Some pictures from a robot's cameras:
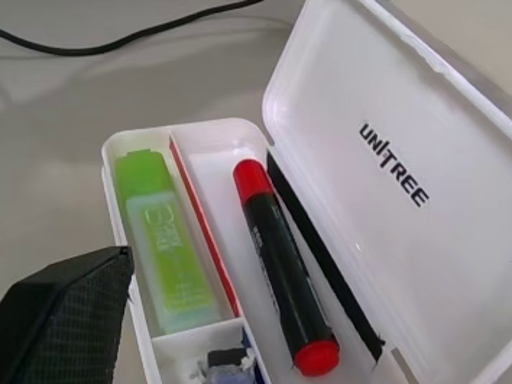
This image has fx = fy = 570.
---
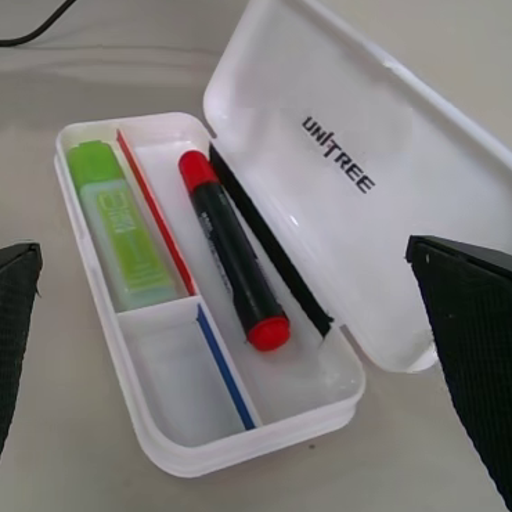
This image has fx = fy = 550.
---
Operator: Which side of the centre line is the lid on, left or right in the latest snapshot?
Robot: Right.
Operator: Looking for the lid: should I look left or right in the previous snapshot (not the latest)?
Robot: Right.
